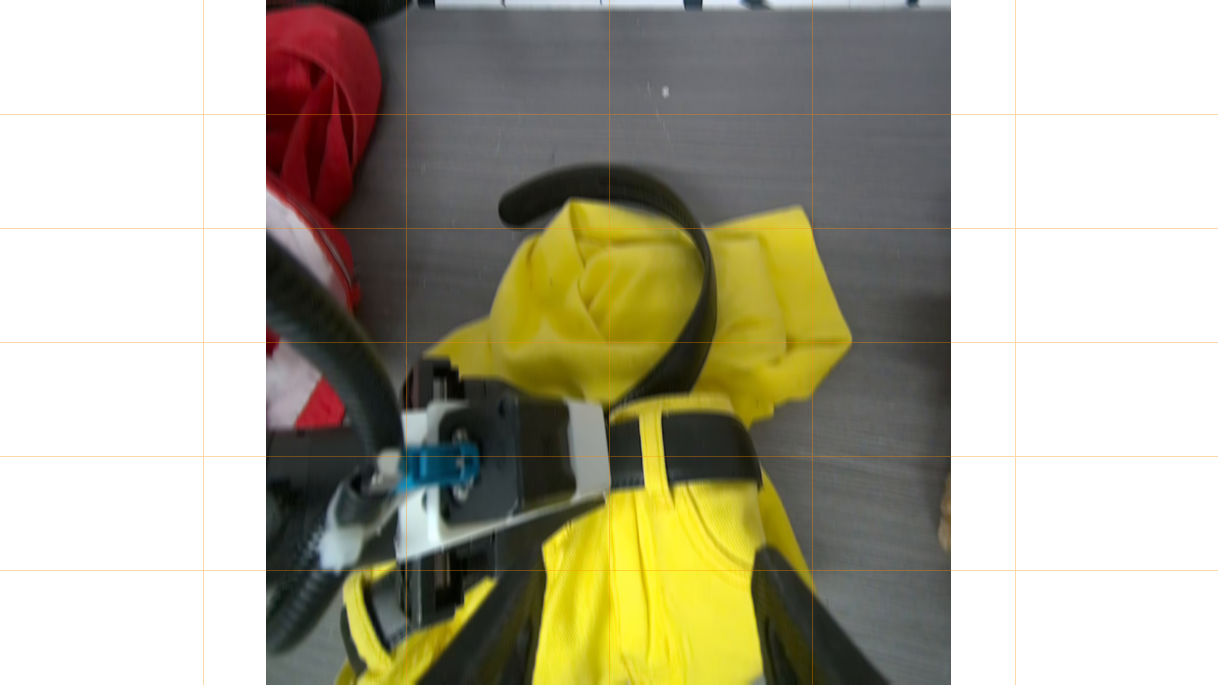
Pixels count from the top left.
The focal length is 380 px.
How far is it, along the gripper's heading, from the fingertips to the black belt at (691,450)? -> 8.1 cm
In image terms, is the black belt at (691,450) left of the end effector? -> No
